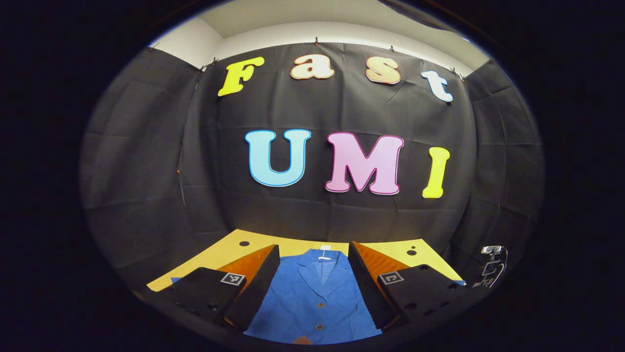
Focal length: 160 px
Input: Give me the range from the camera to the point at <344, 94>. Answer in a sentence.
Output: The depth is 65.7 centimetres.
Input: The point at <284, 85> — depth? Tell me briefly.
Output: 69.5 centimetres or so.
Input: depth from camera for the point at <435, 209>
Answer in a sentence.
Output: It's 67.4 centimetres away.
